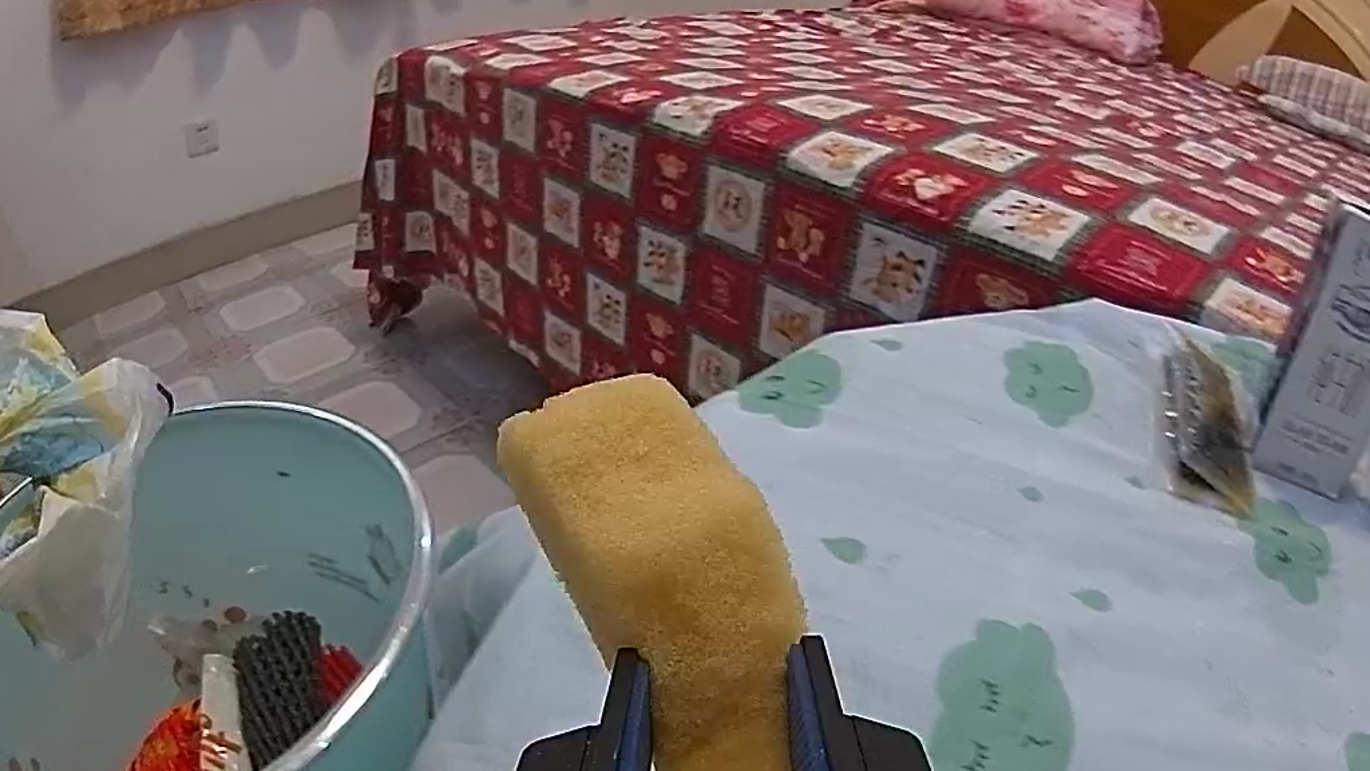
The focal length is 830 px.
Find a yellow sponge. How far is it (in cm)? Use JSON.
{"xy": [661, 549], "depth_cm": 11.9}
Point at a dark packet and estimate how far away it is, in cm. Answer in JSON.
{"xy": [1210, 415], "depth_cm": 31.8}
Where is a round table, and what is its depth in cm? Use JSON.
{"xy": [1190, 696], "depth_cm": 22.0}
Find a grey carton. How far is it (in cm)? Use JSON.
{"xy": [1350, 362], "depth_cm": 27.7}
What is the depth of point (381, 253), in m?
1.397
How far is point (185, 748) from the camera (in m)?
0.328
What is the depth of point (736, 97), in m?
0.828
